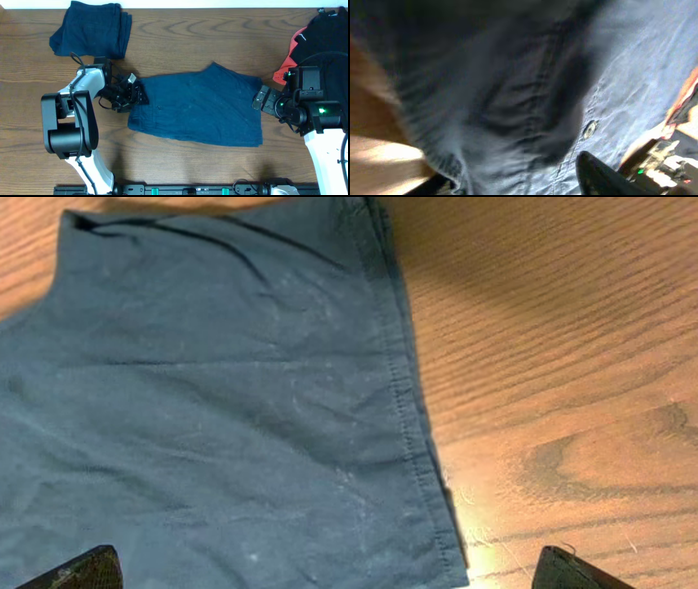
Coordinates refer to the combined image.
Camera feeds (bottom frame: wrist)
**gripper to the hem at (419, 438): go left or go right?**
right

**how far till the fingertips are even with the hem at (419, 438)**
17.6 centimetres

